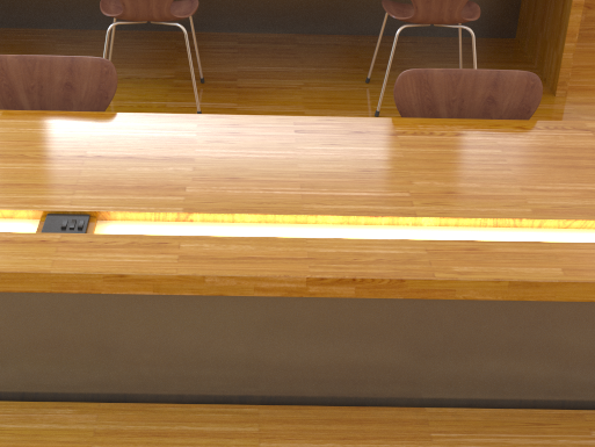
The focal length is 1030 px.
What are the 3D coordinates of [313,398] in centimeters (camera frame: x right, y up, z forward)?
(3, -36, 213)

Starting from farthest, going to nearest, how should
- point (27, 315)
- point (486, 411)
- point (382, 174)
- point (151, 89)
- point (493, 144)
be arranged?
point (151, 89) → point (493, 144) → point (382, 174) → point (486, 411) → point (27, 315)

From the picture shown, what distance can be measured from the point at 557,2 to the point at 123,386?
3011 mm

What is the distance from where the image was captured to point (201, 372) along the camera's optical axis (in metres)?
2.09

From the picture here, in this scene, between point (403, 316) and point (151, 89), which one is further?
point (151, 89)

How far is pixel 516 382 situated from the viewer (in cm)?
214

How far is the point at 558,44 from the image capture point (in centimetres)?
438

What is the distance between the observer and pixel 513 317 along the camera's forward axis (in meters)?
2.05

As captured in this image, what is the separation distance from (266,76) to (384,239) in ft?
8.18

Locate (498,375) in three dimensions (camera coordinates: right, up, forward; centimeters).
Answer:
(41, -31, 213)

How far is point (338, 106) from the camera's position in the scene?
4.22 metres

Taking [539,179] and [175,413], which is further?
[539,179]

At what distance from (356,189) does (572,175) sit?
0.51 meters

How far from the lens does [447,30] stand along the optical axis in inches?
197

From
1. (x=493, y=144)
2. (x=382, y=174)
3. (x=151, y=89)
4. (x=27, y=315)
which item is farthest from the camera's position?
(x=151, y=89)

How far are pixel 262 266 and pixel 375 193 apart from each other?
0.40m

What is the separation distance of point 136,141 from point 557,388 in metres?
1.11

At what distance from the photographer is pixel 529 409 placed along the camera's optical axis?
2.15 meters

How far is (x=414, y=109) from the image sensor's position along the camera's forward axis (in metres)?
2.73

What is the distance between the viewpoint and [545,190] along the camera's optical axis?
2.32 metres

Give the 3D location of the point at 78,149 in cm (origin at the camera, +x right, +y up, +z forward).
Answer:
(-52, 18, 240)

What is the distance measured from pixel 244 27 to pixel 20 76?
7.80 feet
